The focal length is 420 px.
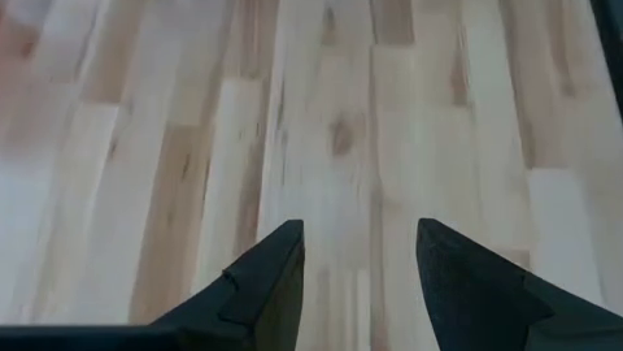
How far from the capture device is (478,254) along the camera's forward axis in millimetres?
83

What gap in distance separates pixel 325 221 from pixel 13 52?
0.331m

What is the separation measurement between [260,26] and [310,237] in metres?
0.212

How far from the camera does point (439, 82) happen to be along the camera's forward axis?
0.383 meters

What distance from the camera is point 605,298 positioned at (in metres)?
0.313

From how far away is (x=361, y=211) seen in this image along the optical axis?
34.0 centimetres

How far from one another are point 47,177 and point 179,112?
11.8 cm

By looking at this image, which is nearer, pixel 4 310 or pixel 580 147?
pixel 4 310

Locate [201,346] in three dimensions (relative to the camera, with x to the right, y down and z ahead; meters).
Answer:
(-0.010, 0.016, 0.040)

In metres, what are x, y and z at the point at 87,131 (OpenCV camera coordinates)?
(-0.192, -0.038, 0.366)

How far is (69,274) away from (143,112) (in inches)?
5.66

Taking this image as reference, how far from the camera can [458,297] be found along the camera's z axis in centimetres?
8.2

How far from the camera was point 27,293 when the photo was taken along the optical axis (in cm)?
31.9

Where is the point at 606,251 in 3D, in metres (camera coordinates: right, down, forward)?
(0.236, 0.061, 0.326)

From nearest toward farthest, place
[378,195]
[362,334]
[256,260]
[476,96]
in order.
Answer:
[256,260] < [362,334] < [378,195] < [476,96]

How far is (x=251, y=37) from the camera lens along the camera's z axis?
15.81 inches

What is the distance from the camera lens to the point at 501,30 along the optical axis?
40.4 centimetres

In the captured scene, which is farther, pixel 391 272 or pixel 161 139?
pixel 161 139

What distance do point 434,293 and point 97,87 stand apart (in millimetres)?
375

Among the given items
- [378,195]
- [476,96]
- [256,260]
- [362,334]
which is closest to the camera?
[256,260]

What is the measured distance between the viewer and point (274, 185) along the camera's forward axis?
0.348 metres

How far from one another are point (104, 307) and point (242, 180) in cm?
13.8

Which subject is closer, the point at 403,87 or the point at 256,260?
the point at 256,260
